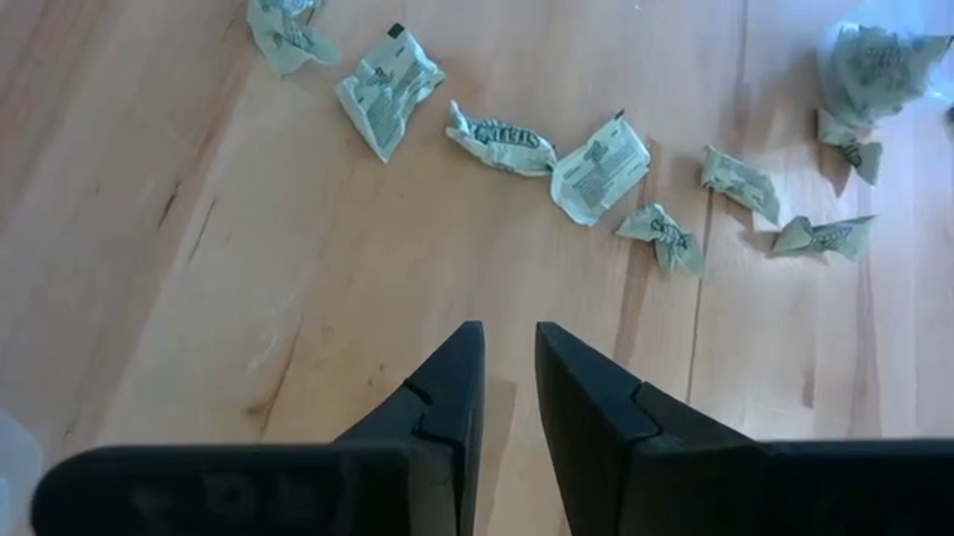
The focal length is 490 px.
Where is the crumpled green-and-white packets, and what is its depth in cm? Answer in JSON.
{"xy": [391, 85], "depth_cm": 19.4}
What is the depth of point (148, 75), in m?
0.17
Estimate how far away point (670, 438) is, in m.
0.06
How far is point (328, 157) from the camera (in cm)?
18.6
